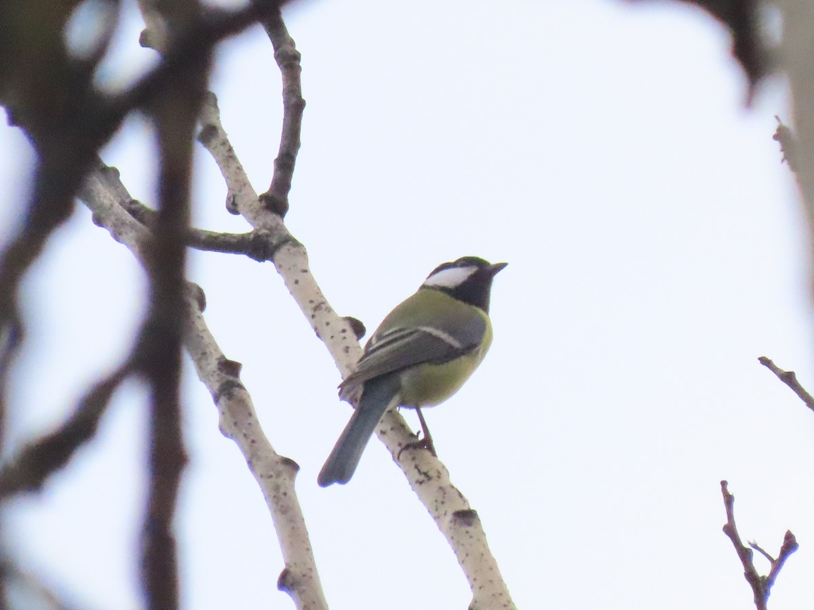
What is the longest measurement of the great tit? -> 13.5 centimeters
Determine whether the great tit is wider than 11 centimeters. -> no
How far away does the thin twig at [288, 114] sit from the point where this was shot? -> 60.8 centimeters
